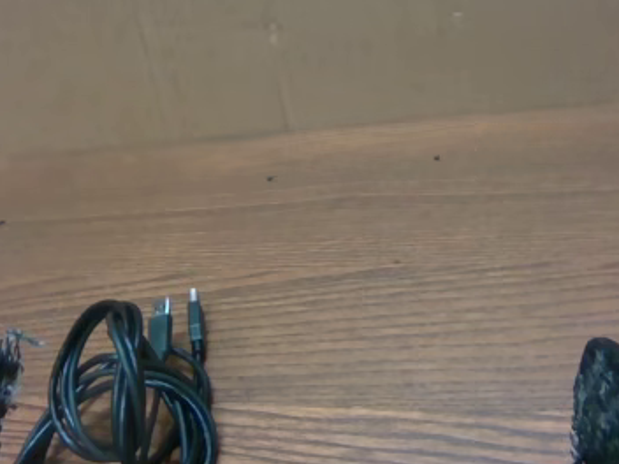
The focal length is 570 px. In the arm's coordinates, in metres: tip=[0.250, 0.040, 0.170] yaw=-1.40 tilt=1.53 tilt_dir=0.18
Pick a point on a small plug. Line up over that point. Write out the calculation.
Small plug: pixel (197, 327)
Where the gripper would land: below the image
Error right in the image ~ -0.099 m
Error up in the image ~ 0.205 m
Image right, in the arm's axes = (cos(yaw), sin(yaw)) = (cos(-1.40), sin(-1.40)) = (0.170, -0.985)
Image up, in the arm's axes = (-sin(yaw), cos(yaw)) = (0.985, 0.170)
Move = error right * image right + error up * image up = -0.099 * (0.170, -0.985) + 0.205 * (0.985, 0.170) = (0.185, 0.132) m
New position = tip + move = (0.250, 0.040) + (0.185, 0.132) = (0.435, 0.172) m
Length of the move = sqrt(0.185**2 + 0.132**2) = 0.227 m
Lined up already (within 0.02 m)? 0.227 >= 0.02, so no
